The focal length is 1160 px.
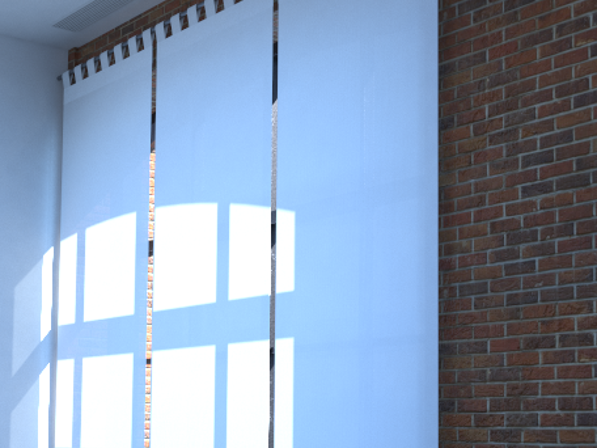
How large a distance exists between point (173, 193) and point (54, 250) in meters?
1.61

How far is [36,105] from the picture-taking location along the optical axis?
27.8 feet

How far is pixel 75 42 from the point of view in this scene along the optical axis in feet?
28.1

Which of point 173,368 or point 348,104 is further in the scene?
point 173,368

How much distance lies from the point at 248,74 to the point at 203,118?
47 cm

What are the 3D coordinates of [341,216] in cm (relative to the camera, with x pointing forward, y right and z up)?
(593, 21, 3)

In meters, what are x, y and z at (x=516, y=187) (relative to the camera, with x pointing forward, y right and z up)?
(5.14, 0.95, 0.15)

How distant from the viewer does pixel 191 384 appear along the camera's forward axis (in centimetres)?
680

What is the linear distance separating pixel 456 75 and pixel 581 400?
5.48 ft

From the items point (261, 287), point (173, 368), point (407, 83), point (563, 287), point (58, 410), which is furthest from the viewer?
point (58, 410)

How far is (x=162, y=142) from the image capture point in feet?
24.2

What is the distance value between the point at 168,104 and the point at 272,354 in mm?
1706

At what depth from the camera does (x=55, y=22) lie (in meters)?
8.13

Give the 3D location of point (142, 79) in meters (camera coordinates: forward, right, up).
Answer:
(7.66, -1.02, 0.94)

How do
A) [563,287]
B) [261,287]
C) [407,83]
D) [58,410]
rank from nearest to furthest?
[563,287] → [407,83] → [261,287] → [58,410]

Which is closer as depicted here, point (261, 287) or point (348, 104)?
point (348, 104)

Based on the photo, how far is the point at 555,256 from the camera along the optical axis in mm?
4928

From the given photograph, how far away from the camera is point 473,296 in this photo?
5.26 metres

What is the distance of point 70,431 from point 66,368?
1.47 ft

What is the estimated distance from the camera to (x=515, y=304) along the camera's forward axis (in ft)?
16.6

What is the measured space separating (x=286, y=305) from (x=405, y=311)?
3.00 ft

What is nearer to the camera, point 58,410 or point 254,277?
point 254,277

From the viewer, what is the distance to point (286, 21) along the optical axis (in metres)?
6.49
